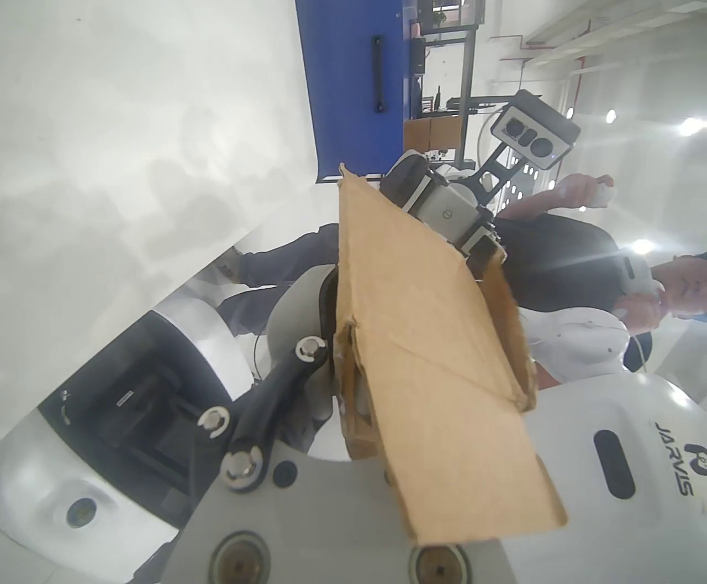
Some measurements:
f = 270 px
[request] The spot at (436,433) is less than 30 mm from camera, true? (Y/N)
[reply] N.
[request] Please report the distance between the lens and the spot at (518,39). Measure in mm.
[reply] The camera is 5020 mm from the spot at (518,39).
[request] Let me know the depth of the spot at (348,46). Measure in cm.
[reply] 51.1 cm from the camera.
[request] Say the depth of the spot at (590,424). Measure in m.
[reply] It's 0.285 m away.
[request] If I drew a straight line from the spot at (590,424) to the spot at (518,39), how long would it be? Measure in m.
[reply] Somewhere around 7.944 m.
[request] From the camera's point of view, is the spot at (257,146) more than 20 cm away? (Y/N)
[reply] Y.
